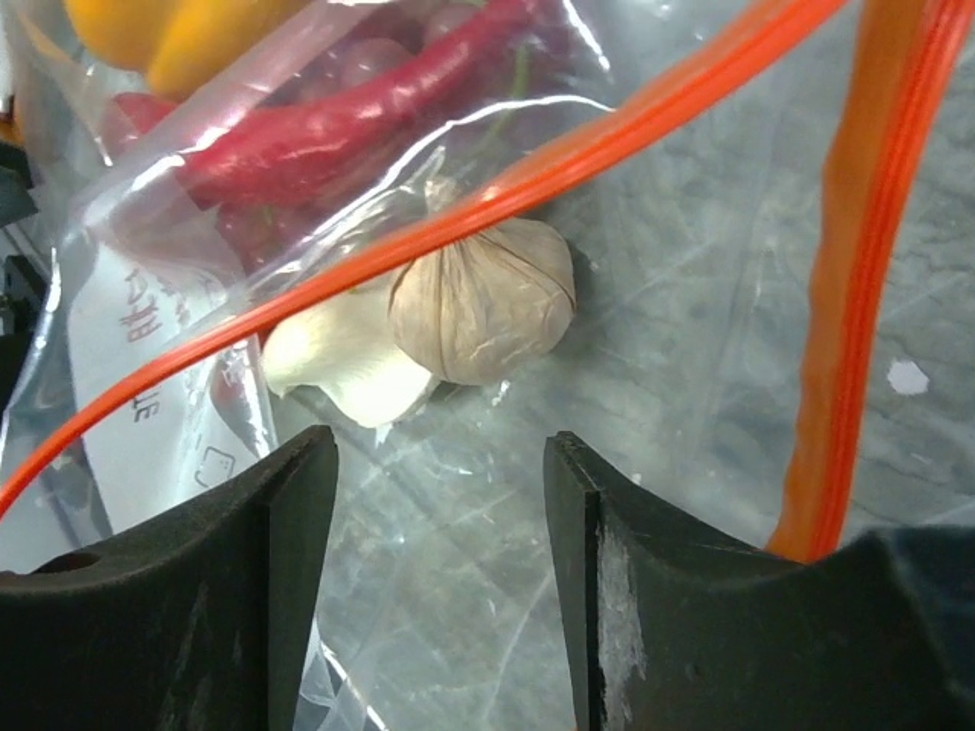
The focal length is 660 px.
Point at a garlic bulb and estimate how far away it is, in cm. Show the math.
Position in the image: (482, 296)
Opposite edges: (400, 345), (571, 270)
Size in pixels = sqrt((571 - 400)^2 + (345 - 270)^2) = 187 px
Physical size: about 4.8 cm
Distance = focal length * physical size / size in pixels = 660 * 4.8 / 187 = 16.9 cm
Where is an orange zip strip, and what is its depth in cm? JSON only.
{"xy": [911, 34], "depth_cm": 12.4}
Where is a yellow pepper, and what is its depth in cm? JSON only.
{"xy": [171, 38], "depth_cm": 18.6}
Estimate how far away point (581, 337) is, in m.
0.18
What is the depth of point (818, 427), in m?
0.15
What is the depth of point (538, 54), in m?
0.17
